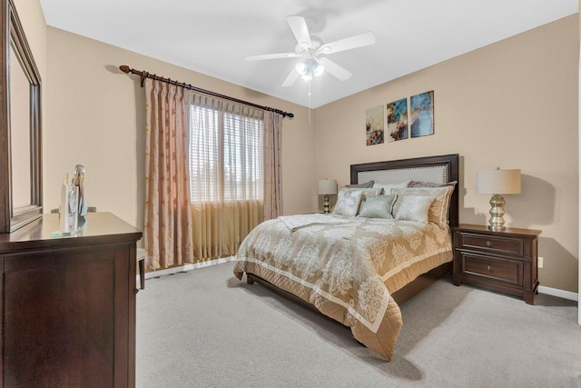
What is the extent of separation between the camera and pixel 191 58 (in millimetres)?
3309

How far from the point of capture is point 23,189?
1.51 metres

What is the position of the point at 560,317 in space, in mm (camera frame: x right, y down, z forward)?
(2260, 1033, 2117)

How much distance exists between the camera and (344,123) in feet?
15.3

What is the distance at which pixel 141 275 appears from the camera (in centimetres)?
242

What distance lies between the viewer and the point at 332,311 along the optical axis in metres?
1.91

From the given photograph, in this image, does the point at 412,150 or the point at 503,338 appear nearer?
the point at 503,338

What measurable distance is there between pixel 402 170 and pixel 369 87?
1.53 meters

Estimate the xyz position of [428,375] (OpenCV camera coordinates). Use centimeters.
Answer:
(80, 106, 148)

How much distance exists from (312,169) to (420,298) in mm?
3239

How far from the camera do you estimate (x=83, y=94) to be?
281 centimetres

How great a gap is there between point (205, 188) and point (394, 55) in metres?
3.10

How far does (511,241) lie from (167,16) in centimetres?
408

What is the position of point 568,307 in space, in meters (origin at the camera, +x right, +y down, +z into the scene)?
(2.54, 1.03, 2.31)

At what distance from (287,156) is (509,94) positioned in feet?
10.5

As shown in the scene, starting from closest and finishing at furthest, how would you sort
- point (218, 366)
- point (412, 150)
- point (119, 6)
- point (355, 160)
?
point (218, 366), point (119, 6), point (412, 150), point (355, 160)

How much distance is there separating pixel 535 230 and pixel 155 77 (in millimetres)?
4657

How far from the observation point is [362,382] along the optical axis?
1.44 meters

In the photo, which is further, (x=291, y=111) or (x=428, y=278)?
(x=291, y=111)

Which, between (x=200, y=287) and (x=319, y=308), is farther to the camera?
(x=200, y=287)

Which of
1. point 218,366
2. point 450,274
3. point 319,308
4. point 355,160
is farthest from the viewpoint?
point 355,160

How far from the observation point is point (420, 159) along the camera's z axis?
3588 millimetres

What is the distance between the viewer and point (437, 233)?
272 cm
